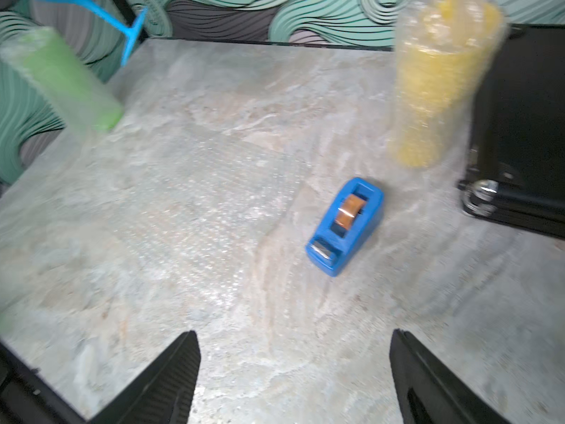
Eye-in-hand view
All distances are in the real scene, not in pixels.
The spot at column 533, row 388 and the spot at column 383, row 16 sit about 57.7 cm from each other.
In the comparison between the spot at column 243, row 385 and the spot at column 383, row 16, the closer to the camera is the spot at column 243, row 385.
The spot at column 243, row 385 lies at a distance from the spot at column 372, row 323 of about 16.6 cm.
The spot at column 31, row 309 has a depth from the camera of 39.1 cm.
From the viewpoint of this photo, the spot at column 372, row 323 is 28.1 cm away.
